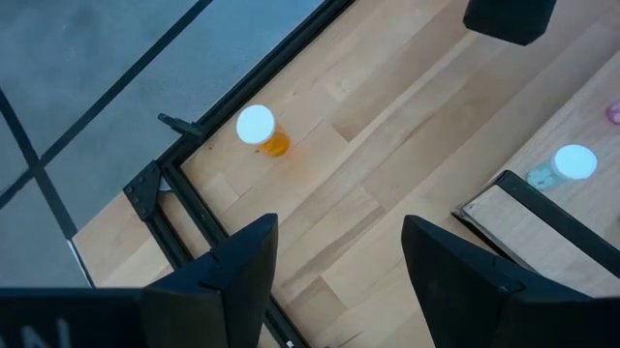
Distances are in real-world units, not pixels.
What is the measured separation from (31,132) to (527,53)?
2309mm

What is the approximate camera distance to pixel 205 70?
5.040ft

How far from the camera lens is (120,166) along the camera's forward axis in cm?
153.9

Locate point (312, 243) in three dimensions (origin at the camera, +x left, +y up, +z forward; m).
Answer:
(0.001, -0.079, 0.371)

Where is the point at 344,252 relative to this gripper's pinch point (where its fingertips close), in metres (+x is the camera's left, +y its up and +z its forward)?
(-0.026, -0.068, 0.250)

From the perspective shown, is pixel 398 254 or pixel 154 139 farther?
pixel 154 139

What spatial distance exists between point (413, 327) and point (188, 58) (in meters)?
1.64

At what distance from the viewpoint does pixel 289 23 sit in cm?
147.8

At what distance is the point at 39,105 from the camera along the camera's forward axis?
178.3cm

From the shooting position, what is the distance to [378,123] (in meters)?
0.38

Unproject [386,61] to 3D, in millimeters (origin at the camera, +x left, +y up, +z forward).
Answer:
(-93, 147, 398)

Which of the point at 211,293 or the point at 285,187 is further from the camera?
the point at 285,187

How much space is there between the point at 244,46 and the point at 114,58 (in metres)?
0.79

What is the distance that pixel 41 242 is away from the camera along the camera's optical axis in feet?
5.14

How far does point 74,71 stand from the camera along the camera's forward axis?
5.818 ft

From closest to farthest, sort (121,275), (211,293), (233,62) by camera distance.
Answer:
1. (211,293)
2. (121,275)
3. (233,62)

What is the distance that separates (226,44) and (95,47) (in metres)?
0.85

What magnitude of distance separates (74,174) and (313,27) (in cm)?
172.5

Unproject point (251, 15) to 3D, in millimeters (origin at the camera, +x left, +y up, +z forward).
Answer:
(304, 796, 1540)

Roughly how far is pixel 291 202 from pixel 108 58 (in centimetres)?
186.6

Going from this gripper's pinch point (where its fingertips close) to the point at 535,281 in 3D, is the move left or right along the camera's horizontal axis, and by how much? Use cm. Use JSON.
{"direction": "right", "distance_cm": 3.4}

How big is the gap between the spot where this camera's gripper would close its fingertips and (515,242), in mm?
247

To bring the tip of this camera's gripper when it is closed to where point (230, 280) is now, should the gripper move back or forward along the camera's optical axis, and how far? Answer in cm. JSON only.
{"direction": "back", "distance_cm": 4.8}

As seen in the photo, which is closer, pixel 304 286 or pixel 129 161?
pixel 304 286

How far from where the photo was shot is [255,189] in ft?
1.32

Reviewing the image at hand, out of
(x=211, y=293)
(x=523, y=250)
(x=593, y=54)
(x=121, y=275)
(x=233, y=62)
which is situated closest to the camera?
(x=211, y=293)

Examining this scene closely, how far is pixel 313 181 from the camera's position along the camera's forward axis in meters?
0.39
